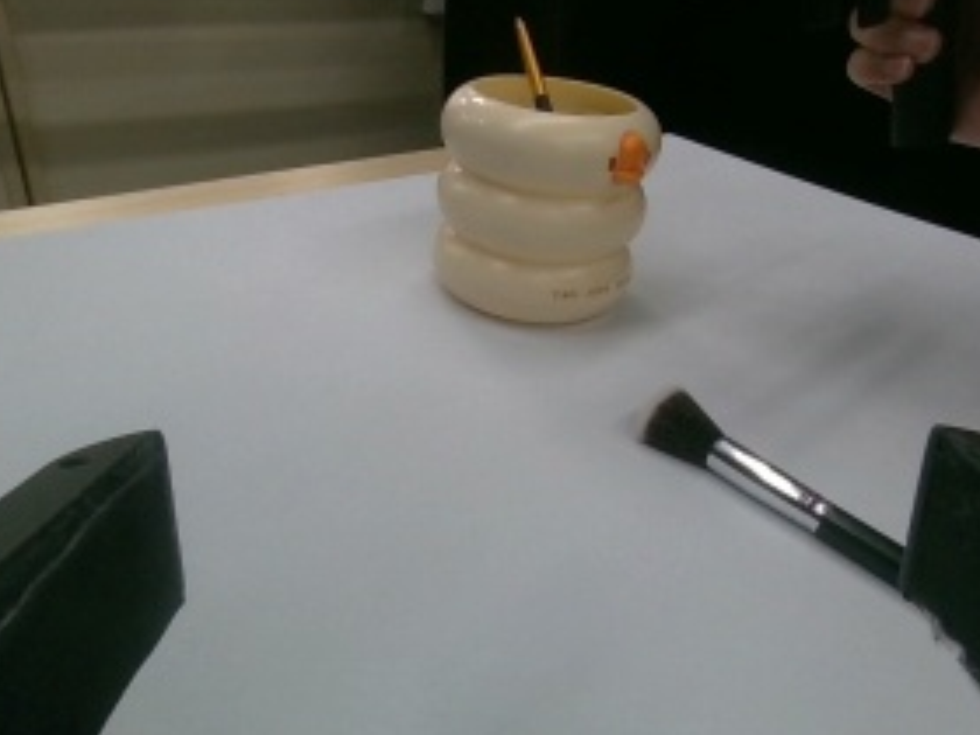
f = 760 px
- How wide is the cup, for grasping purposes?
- around 9.5 cm
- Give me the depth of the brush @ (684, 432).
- around 28.5 cm
